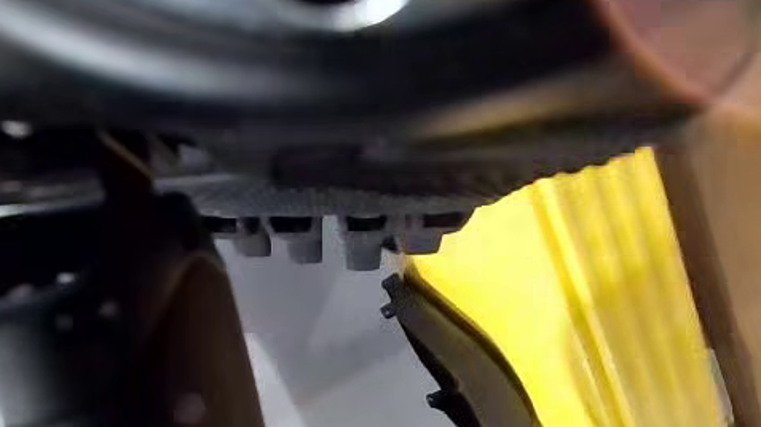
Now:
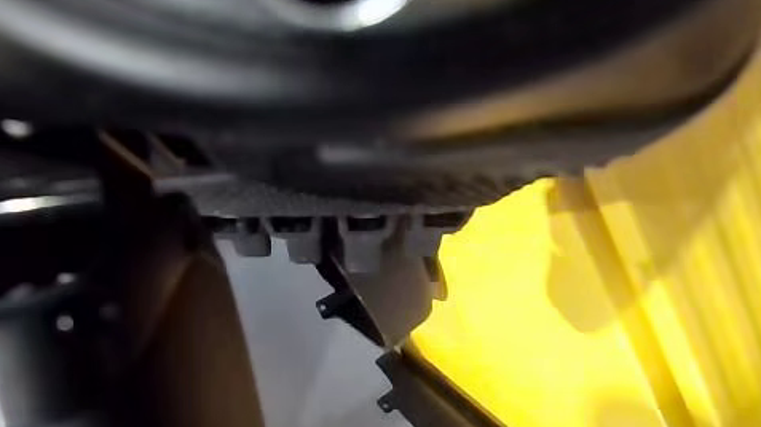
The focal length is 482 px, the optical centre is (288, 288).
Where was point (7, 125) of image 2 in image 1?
on the gripper
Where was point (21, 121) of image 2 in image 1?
on the gripper
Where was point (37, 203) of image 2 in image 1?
moved
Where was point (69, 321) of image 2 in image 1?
on the gripper
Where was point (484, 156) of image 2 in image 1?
on the gripper
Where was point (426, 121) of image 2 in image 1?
on the gripper
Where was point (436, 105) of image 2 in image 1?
on the gripper
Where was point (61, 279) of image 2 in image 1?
on the gripper
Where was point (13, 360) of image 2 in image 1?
on the gripper
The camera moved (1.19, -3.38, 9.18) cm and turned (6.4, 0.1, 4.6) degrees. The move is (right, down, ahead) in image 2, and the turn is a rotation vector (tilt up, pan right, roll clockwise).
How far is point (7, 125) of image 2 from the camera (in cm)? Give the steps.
Same point in image 1: it moves with the camera, so can't triangulate
Depth ≈ 5.6 cm
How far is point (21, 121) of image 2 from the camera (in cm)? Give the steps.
Same point in image 1: it moves with the camera, so can't triangulate
Depth ≈ 5.6 cm
